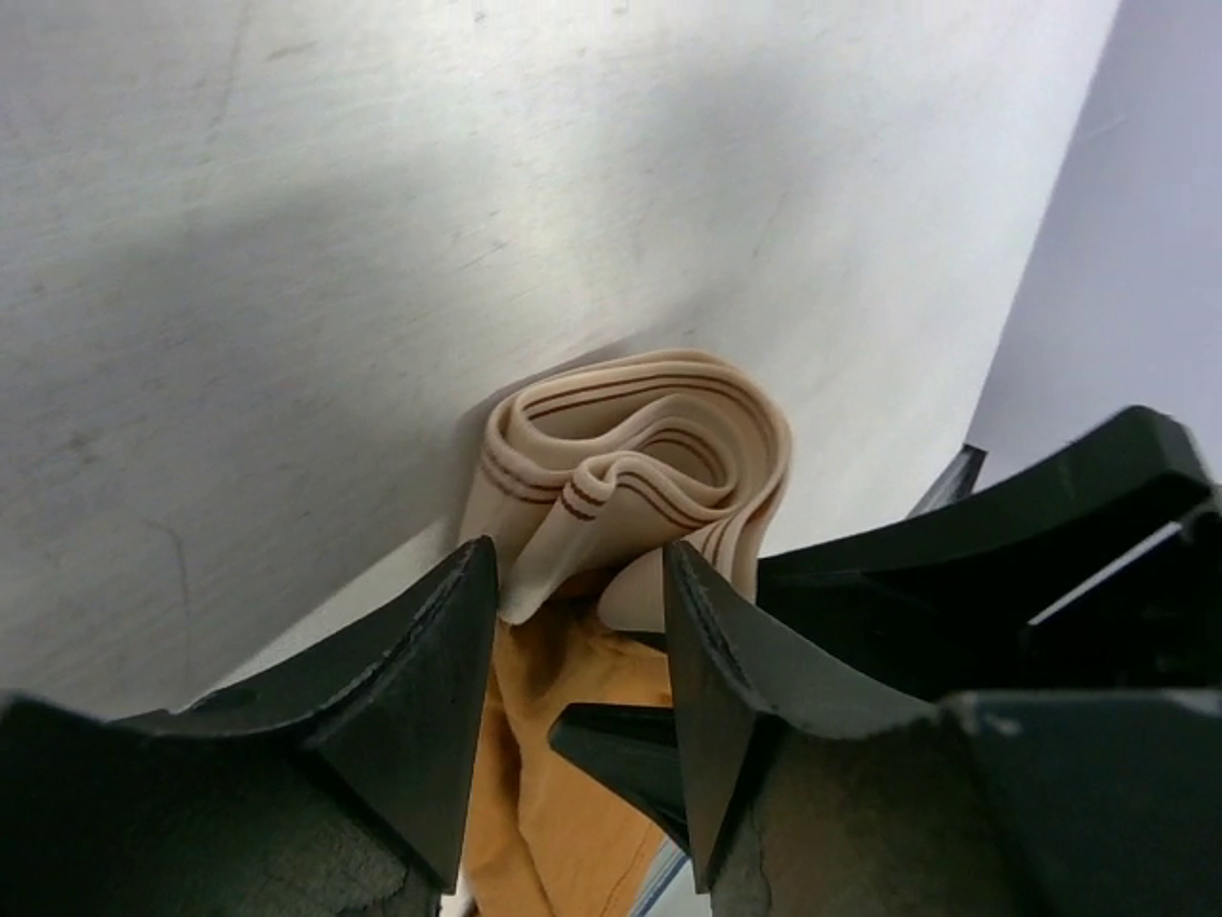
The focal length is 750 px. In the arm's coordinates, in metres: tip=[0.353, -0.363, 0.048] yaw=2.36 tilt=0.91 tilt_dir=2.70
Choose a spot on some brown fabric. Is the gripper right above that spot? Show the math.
Brown fabric: pixel (613, 459)
Spot straight below the gripper: (558, 539)
Error right in the picture ≈ 0.016 m
Error up in the picture ≈ 0.011 m
Picture right, in the arm's axes = (cos(yaw), sin(yaw)) = (cos(2.36), sin(2.36)) = (-0.710, 0.704)
Picture up, in the arm's axes = (-sin(yaw), cos(yaw)) = (-0.704, -0.710)
Move = error right × picture right + error up × picture up = 0.016 × (-0.710, 0.704) + 0.011 × (-0.704, -0.710) = (-0.019, 0.003) m
Goal = tip + move = (0.353, -0.363) + (-0.019, 0.003) = (0.334, -0.360) m
Length of the move = √((-0.019)² + 0.003²) = 0.019 m
Lined up (within 0.02 m)? 0.019 < 0.02, so yes
